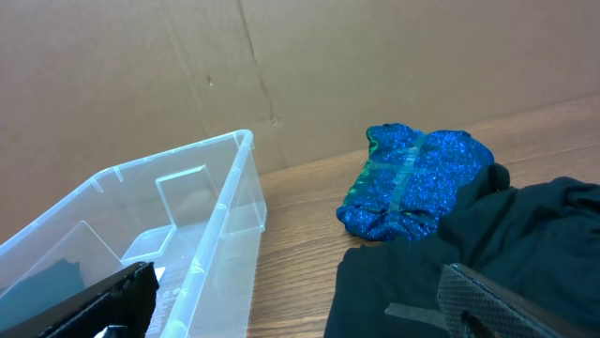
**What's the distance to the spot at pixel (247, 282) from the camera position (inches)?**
13.6

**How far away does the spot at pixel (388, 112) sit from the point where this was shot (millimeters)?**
603

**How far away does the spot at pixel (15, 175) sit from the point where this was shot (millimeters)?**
702

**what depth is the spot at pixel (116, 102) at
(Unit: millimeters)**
620

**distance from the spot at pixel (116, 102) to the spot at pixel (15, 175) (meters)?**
0.333

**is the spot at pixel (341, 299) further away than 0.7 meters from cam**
no

